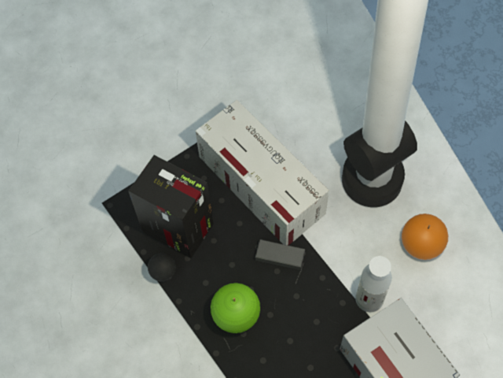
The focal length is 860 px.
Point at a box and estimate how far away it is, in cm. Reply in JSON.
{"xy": [262, 172], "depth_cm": 129.7}
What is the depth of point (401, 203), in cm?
137.0
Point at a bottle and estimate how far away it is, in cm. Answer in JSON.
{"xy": [374, 284], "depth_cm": 119.5}
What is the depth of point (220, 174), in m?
1.375
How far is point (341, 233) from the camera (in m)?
1.350
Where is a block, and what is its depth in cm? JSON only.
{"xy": [280, 254], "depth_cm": 131.8}
